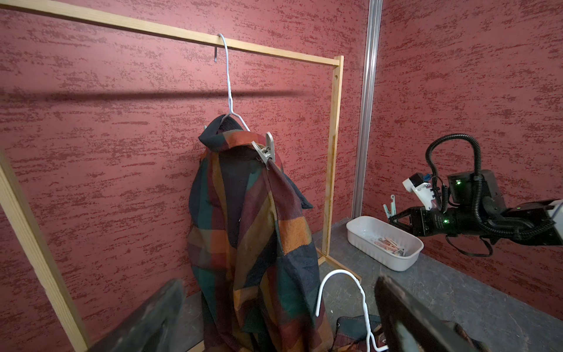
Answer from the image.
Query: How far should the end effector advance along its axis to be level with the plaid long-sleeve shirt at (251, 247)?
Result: 131 mm
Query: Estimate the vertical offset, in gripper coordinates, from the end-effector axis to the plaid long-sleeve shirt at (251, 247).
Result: down by 112 mm
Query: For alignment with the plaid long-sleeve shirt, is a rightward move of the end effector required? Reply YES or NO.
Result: NO
